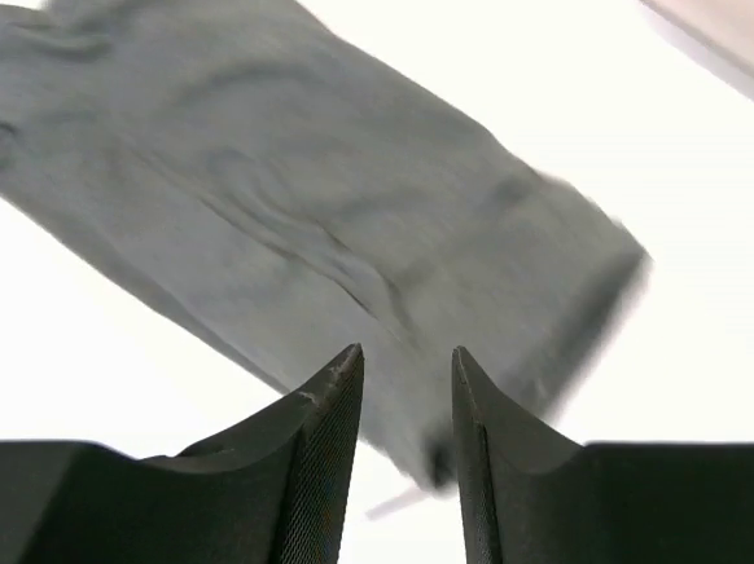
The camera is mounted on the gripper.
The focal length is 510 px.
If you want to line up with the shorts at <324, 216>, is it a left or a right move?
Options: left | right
left
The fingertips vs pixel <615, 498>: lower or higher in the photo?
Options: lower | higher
higher
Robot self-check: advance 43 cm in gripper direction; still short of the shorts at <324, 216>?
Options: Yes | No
No
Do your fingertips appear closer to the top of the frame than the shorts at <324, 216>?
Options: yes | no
no
